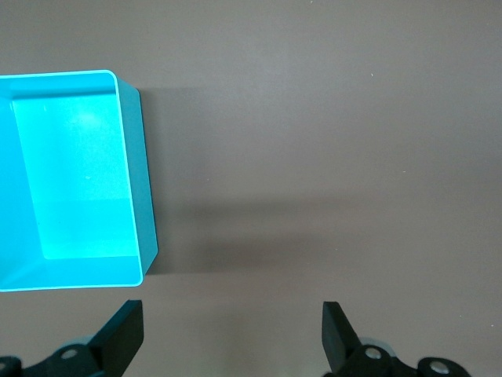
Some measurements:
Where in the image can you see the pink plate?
not in the image
